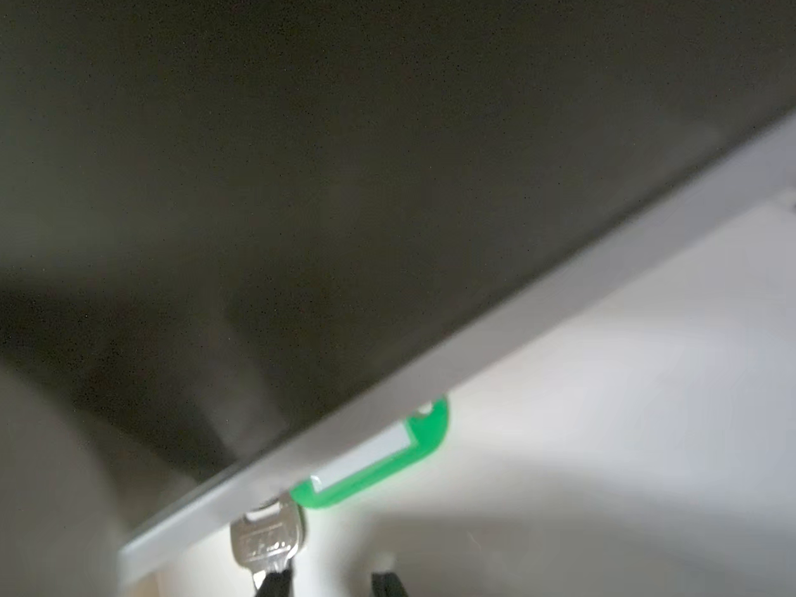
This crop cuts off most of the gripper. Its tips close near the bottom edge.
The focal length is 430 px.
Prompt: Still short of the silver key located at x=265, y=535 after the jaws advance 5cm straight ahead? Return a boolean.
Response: false

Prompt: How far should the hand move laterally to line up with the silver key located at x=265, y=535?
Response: Close to 0.023m to the left.

